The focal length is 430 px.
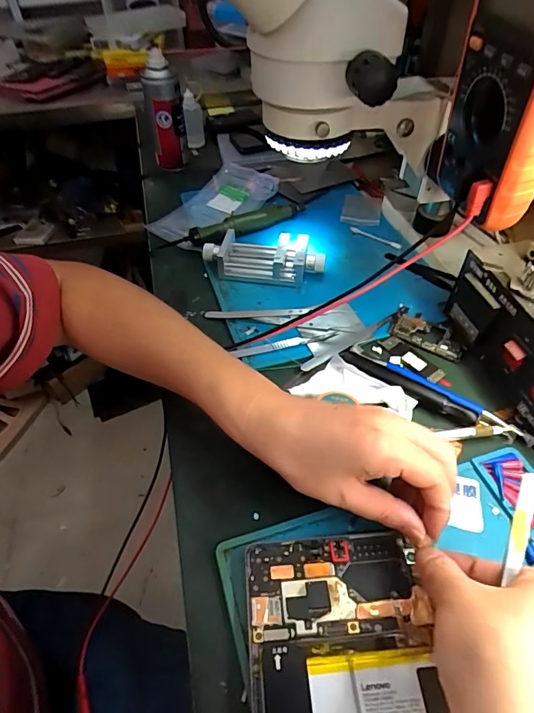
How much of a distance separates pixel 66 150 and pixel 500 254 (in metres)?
1.180

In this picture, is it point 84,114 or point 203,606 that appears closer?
point 203,606

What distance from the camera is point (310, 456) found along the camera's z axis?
0.887ft

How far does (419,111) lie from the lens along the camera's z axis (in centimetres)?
39.4

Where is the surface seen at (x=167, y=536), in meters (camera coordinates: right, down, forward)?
(-0.235, 0.426, 1.018)

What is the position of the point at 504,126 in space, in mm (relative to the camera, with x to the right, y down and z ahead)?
(155, -150, 280)

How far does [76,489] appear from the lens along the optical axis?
1.136 m

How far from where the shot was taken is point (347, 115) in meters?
0.370

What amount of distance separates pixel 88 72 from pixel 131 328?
74.1 centimetres

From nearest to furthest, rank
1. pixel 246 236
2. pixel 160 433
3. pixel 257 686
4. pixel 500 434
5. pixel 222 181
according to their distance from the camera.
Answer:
pixel 257 686 → pixel 500 434 → pixel 246 236 → pixel 222 181 → pixel 160 433

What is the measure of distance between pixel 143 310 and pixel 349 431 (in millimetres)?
185

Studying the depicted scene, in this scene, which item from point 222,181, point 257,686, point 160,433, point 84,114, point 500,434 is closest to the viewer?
point 257,686

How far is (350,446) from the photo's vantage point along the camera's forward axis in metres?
0.259

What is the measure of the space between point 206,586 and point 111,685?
0.805ft

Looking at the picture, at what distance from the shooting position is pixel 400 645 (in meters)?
0.256

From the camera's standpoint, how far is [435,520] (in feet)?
0.881

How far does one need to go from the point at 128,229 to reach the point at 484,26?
84.9 cm

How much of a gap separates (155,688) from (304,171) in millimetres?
688

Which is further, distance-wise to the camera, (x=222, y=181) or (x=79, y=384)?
(x=79, y=384)

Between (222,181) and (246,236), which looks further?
(222,181)

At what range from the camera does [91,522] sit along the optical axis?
108.5 cm

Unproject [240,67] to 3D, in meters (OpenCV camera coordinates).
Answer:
(-0.053, -0.582, 0.865)

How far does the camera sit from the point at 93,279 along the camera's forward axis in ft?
1.181
